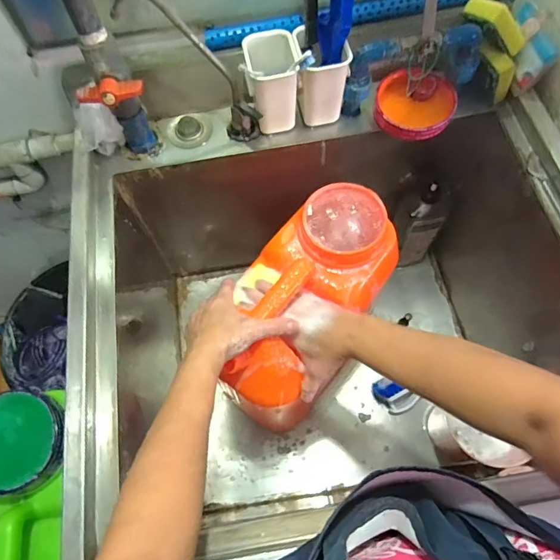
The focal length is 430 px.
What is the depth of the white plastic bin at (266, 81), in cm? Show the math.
Opposite edges: (273, 29), (263, 134)
True size ≈ 15.5 cm
Apparent size = √((273 - 263)² + (134 - 29)²) = 105 px
Depth = focal length · true size / apparent size = 430 · 15.5 / 105 = 63.5 cm
